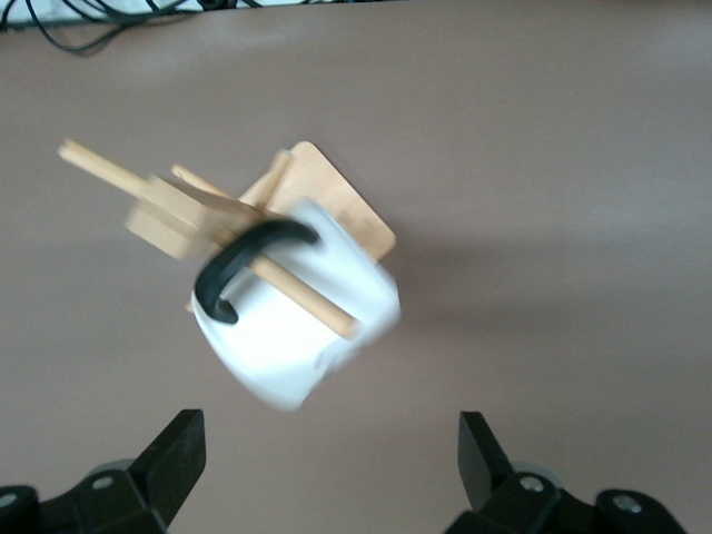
(1) What's the camera's distance to point (511, 224) in inches?
Solution: 19.9
(2) Need depth of point (18, 447) from the camera. [inches]
Solution: 21.4
(3) how far away is point (211, 124) from point (18, 447)
[inches]
Solution: 18.7
(4) At what distance from the camera does point (613, 72) appear in inches?
Solution: 19.3
(5) Depth estimate for point (174, 219), please. [inches]
Solution: 6.9
